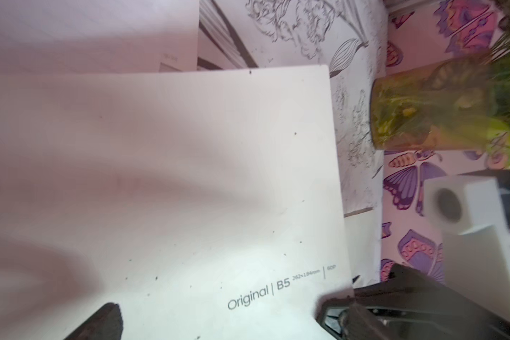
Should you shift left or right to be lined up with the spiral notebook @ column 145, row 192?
left

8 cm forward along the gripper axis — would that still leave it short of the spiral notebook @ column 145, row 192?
no

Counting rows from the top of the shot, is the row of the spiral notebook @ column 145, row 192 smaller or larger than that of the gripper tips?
smaller

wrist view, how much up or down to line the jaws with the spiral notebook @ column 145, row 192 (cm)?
3.2 cm up

